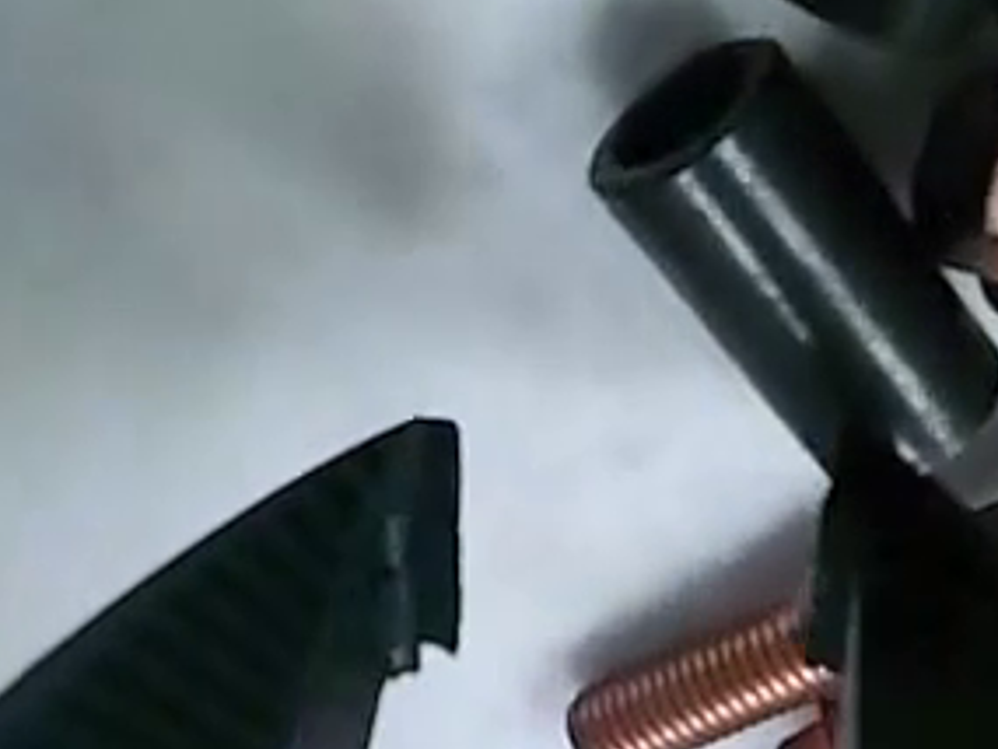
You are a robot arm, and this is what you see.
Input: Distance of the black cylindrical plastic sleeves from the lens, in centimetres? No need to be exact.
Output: ~12 cm
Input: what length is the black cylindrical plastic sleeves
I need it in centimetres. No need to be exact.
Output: ~4 cm
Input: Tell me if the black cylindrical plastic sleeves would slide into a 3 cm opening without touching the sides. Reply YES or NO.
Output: YES
